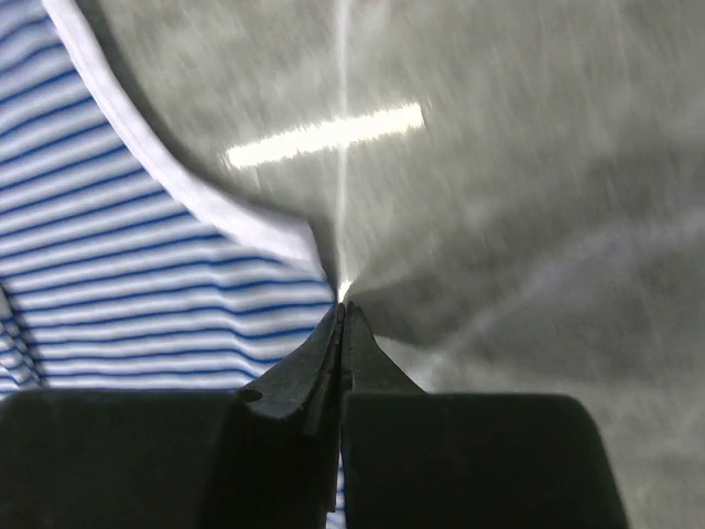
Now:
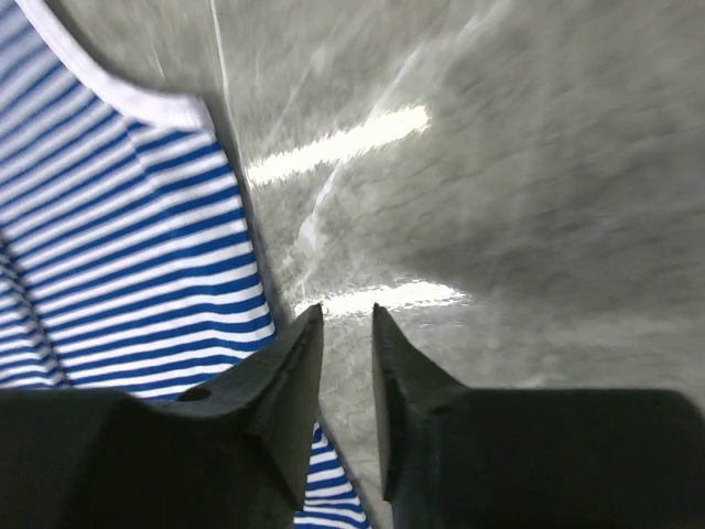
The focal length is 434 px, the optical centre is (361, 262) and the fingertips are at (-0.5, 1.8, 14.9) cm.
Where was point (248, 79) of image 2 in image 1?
[374, 214]
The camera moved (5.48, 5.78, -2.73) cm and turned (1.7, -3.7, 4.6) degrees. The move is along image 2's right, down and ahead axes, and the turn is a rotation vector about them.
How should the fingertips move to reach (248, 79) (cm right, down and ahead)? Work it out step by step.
In image 1: (374, 214)
Lens distortion: small
Corrected for the turn = (374, 214) rotated by (-1.7, 3.7, -4.6) degrees = (399, 225)
Parallax in x = 399 - 248 = 151 px
Pixels from centre = 399 - 361 = 38 px
Depth = (focal length * move right - pixels from centre * move ahead) / parallax = (434 * 5.48 - 38 * (-2.73)) / 151 = (2378.32 - (-103.74)) / 151 = 2482.06 / 151 = 16.4 cm
Right of the camera = (x - centre x) * depth / focal length = (248 - 361) * 16.4 / 434 = -4.3 cm
Down from the camera = (y - centre y) * depth / focal length = (79 - 262) * 16.4 / 434 = -6.9 cm
Offset = (right, down, depth) - fingertips = (-4.3, -6.9, 16.4) - (-0.5, 1.8, 14.9) = (-3.8, -8.7, 1.5) cm
Would closing now pinch that exact spot? no
